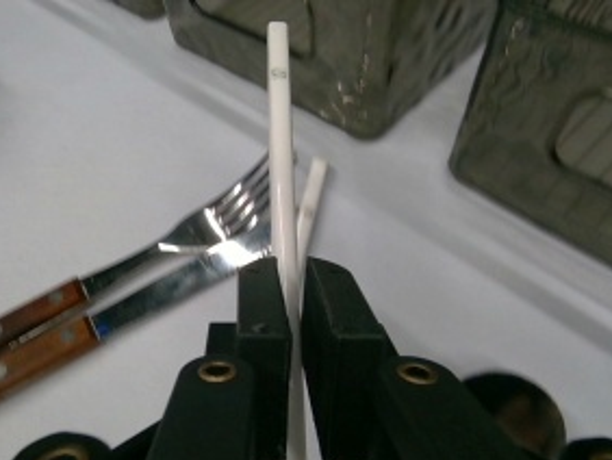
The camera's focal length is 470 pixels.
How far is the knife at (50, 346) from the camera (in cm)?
18.1
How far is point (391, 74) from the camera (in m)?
0.19
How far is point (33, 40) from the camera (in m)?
0.32
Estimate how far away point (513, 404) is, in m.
0.13
